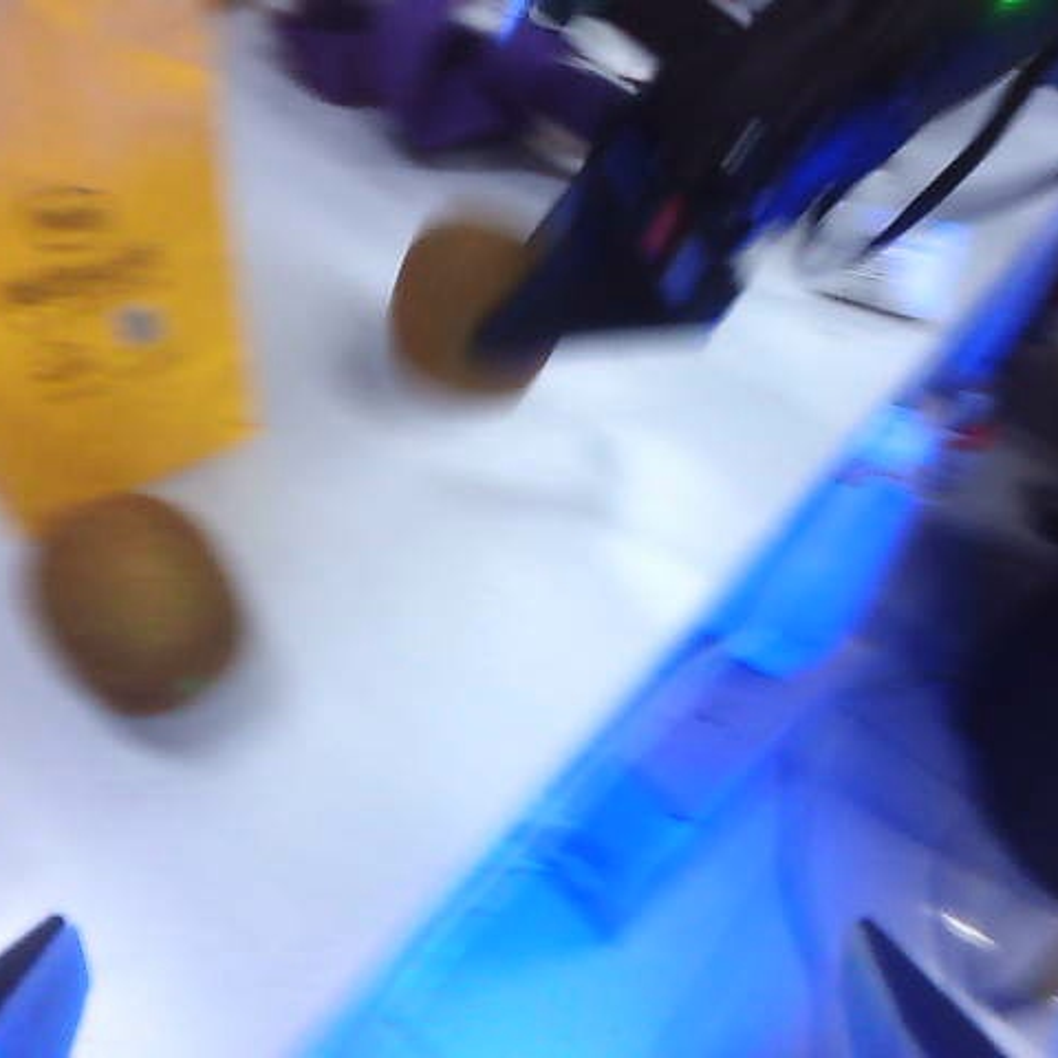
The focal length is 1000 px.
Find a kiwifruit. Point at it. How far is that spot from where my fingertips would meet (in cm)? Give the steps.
Where the fingertips would meet: at (456, 932), depth ≈ 9.5 cm
Kiwifruit: at (135, 600), depth ≈ 29.3 cm
Ahead = object depth - fingertip depth = 29.3 - 9.5 = 19.8 cm
Right of the fingertips ≈ -11.3 cm
Down from the fingertips ≈ -1.8 cm
Total distance = √(ahead² + right² + down²) = √(19.8² + (-11.3)² + (-1.8)²) = 22.9 cm
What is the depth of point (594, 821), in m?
0.843
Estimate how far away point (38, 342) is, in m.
0.301
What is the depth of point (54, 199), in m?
0.275
